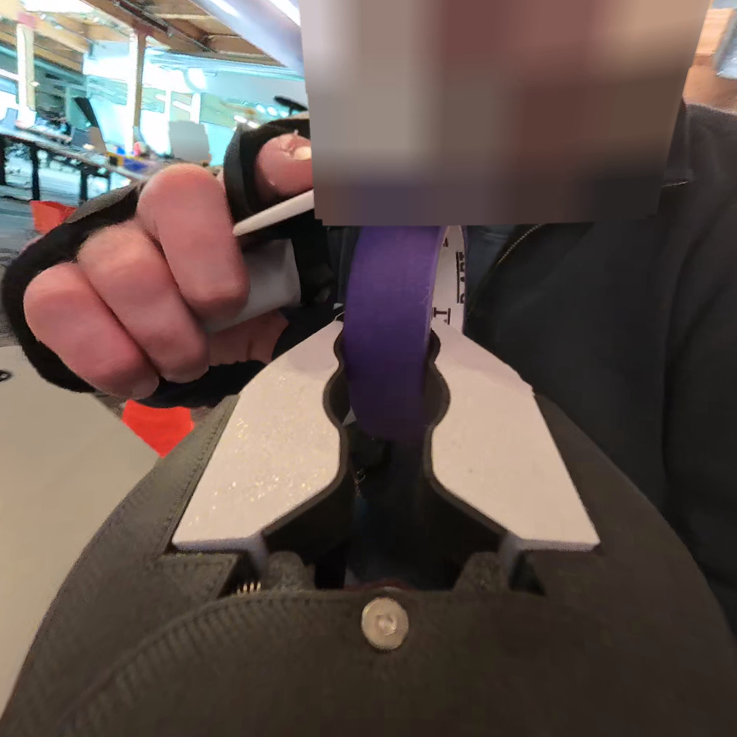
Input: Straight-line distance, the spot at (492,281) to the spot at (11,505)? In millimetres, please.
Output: ~434 mm
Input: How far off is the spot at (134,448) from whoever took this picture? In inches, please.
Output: Roughly 16.5 in from the viewpoint.
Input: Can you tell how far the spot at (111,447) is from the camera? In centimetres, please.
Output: About 41.4 cm from the camera.
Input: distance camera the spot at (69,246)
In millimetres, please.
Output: It's 136 mm away.
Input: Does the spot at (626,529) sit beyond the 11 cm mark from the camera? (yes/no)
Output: no
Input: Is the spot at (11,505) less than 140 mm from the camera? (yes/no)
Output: no
